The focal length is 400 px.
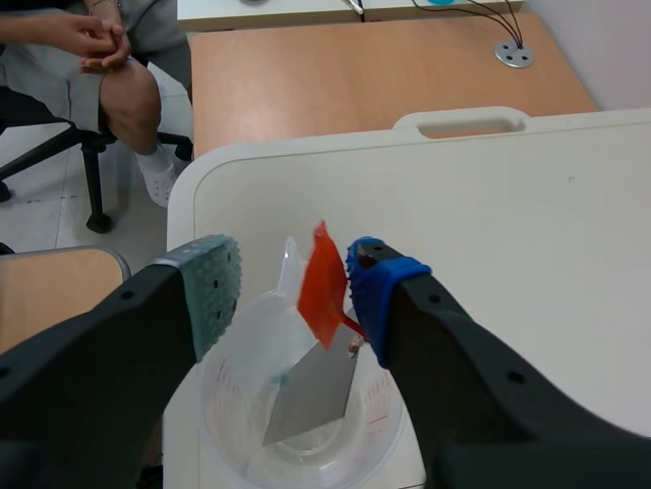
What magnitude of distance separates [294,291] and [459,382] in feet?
0.495

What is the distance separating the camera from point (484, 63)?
723 mm

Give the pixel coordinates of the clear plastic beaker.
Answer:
(239, 409)

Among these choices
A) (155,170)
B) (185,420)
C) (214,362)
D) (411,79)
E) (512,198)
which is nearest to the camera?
(214,362)

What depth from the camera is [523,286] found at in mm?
295

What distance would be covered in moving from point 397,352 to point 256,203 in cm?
24.4

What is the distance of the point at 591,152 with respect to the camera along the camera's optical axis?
1.161 ft

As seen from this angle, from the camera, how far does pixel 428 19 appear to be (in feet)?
2.531

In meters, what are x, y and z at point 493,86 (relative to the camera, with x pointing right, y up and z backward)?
(0.287, 0.276, -0.699)

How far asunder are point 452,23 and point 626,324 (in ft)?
2.256

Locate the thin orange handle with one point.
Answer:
[323,284]

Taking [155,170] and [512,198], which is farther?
[155,170]

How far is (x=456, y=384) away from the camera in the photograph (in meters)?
0.062

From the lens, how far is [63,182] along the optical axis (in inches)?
55.35

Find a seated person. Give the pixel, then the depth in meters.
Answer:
[71, 61], 0.792 meters

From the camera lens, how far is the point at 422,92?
2.240 feet

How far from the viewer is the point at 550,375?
10.52 inches

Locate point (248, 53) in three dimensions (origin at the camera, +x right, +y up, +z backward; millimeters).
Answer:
(-147, 334, -700)

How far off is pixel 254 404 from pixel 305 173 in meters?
0.178

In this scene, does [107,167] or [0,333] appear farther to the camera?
[107,167]

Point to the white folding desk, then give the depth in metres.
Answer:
[488,204], 0.325 metres
